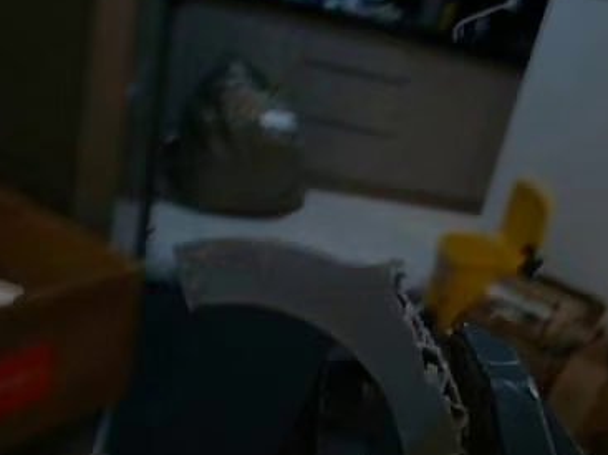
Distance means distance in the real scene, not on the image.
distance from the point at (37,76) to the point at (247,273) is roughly 0.950 meters
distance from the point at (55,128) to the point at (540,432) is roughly 0.975 meters
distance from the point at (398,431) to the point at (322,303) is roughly 0.018 meters
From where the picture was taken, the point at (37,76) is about 0.943 meters away.
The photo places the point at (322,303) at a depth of 0.080 meters.
